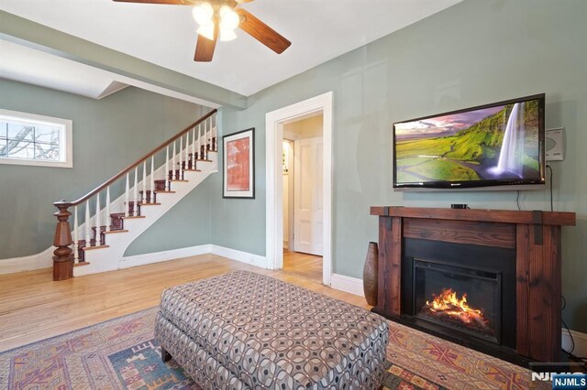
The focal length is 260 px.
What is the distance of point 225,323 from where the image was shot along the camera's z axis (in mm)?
1335

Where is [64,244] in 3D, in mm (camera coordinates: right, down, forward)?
(-3004, 656, 3391)

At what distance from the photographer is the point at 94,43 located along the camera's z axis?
9.04ft

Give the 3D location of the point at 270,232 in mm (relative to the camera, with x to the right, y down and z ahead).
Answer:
(-351, 572, 3881)

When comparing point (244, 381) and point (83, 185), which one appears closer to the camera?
point (244, 381)

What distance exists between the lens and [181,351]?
59.8 inches

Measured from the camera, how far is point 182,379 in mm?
1573

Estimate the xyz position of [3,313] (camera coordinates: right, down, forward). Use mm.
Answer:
(-2730, 1117, 2430)

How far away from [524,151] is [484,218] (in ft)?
1.73

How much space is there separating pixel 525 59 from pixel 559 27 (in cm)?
24

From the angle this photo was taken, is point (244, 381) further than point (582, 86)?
No

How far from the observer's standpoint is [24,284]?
3.22 metres

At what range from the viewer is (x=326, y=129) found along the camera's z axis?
314 centimetres

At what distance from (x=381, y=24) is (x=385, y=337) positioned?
2698 millimetres

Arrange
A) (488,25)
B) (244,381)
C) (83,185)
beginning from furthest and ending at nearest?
(83,185) > (488,25) > (244,381)

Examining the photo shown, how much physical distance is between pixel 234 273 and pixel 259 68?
258 cm

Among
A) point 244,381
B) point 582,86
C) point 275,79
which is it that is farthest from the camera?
point 275,79

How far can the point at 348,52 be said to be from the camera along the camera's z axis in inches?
116

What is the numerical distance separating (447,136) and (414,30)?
1166 mm

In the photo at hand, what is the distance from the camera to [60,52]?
2.61m

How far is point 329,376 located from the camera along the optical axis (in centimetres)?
103

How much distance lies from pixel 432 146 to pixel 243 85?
281 centimetres

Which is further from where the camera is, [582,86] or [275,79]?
[275,79]
